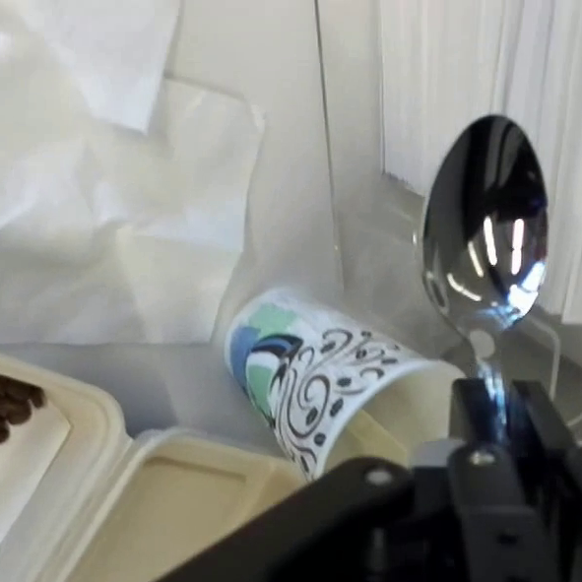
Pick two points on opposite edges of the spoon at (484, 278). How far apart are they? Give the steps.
True span ≈ 3.1 cm
Opposite edges: (422, 278), (544, 278)
Span in pixels = 544 − 422 = 122 px
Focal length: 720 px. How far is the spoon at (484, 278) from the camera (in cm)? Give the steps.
Depth = focal length × true span / span in pixels = 720 × 3.1 / 122 = 18.3 cm
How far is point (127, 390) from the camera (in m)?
0.355
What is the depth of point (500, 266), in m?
0.183
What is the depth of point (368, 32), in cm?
34.0
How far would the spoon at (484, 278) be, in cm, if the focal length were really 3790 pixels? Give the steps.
Depth = focal length × true span / span in pixels = 3790 × 3.1 / 122 = 96.3 cm
